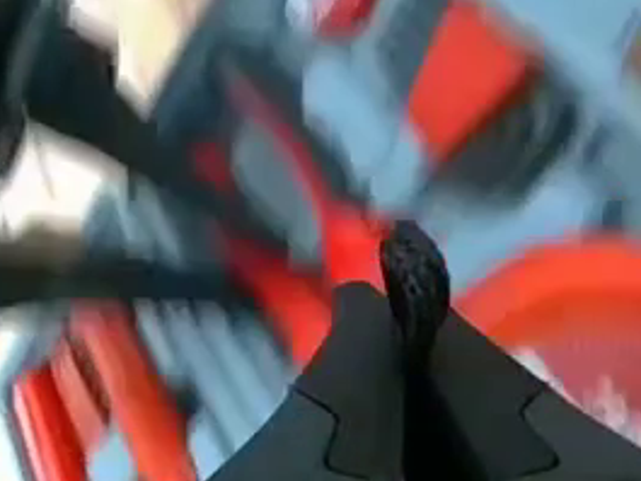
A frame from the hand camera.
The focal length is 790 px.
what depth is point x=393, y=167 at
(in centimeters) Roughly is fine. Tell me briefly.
Seen from the camera, point x=393, y=167 lies at a depth of 20cm.
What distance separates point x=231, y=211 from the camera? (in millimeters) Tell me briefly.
The camera sees point x=231, y=211 at a depth of 220mm.
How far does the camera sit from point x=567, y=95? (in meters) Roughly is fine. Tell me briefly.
The z-distance from the camera to point x=567, y=95 is 0.17m.
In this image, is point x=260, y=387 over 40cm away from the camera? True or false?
False.
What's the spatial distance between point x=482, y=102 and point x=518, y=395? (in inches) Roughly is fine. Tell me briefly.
As the crow flies, point x=482, y=102 to point x=518, y=395 is 4in.
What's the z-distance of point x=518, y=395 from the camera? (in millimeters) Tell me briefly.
Point x=518, y=395 has a depth from the camera of 75mm.
